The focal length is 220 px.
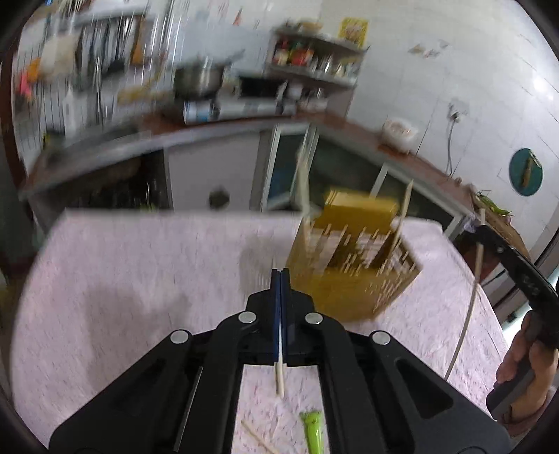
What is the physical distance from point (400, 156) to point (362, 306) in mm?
1180

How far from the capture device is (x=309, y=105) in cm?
153.2

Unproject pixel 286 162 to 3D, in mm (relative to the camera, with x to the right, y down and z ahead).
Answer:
(47, -378, 1334)

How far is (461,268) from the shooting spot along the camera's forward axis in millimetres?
434

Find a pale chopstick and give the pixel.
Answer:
(280,377)

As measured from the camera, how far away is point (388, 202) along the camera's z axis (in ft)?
0.836

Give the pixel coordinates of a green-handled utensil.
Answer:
(313, 431)

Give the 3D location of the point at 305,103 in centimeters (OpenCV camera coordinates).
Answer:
(21.1, -94.3, 151.2)

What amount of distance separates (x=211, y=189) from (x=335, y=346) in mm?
1106

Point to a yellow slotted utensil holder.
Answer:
(353, 265)

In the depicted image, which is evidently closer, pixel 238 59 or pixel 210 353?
pixel 210 353

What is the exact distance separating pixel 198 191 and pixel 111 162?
47.1 cm

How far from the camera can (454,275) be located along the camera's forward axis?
41.2 cm

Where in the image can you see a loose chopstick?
(259, 437)

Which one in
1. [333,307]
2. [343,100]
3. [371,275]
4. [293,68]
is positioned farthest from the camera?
[343,100]

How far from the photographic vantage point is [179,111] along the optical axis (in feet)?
2.426

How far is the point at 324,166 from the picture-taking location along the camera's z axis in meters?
1.360

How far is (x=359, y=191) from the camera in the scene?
48.80 inches

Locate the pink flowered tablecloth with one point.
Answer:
[140,279]

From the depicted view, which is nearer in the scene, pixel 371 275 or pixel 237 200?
pixel 371 275

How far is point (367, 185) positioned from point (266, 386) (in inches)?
46.57

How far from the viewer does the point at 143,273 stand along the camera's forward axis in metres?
0.275
